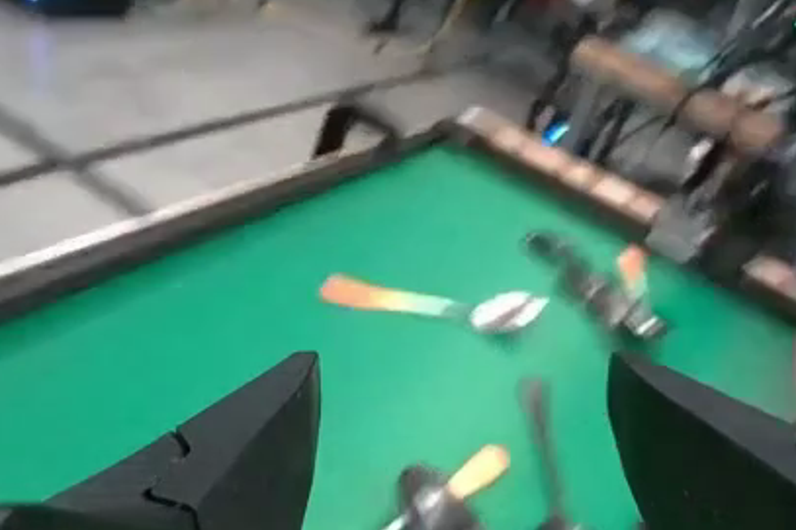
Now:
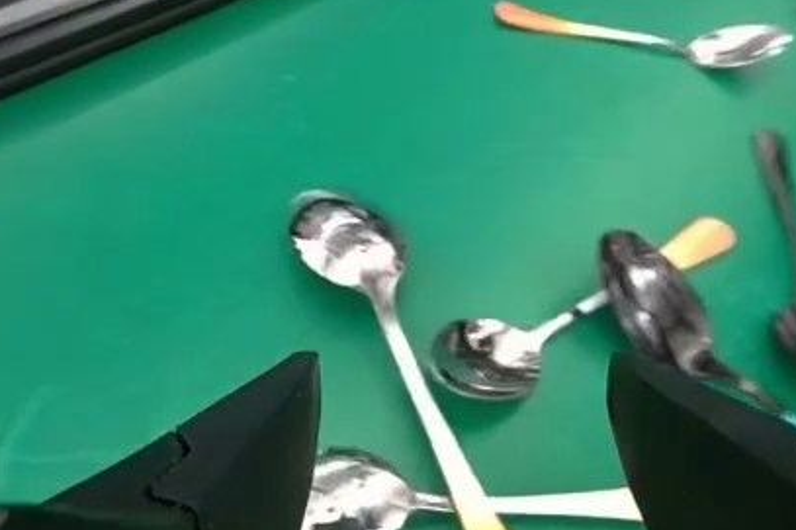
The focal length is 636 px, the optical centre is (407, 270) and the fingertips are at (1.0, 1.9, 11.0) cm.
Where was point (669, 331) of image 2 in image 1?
out of view
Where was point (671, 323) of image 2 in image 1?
out of view
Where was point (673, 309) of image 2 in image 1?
[455, 528]
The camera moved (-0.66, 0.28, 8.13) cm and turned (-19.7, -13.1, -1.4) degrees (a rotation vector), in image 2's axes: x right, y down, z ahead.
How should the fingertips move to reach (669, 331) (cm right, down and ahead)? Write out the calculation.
In image 1: out of view, so can't triangulate
Estimated depth ≈ 22.9 cm
Right of the camera = (x − centre x) × depth ÷ focal length = (669 − 407) × 22.9 ÷ 636 = 9.4 cm
Down from the camera = (y − centre y) × depth ÷ focal length = (331 − 270) × 22.9 ÷ 636 = 2.2 cm
From the fingertips = (right, down, depth) − fingertips = (9.4, 2.2, 22.9) − (1.0, 1.9, 11.0) = (8.4, 0.3, 11.9) cm
Between the fingers? no
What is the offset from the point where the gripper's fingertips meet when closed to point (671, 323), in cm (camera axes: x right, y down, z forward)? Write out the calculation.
In image 1: out of view, so can't triangulate
Estimated depth ≈ 22.9 cm
Right of the camera = (x − centre x) × depth ÷ focal length = (671 − 407) × 22.9 ÷ 636 = 9.5 cm
Down from the camera = (y − centre y) × depth ÷ focal length = (323 − 270) × 22.9 ÷ 636 = 1.9 cm
From the fingertips = (right, down, depth) − fingertips = (9.5, 1.9, 22.9) − (1.0, 1.9, 11.0) = (8.5, 0.0, 11.9) cm
Between the fingers? no
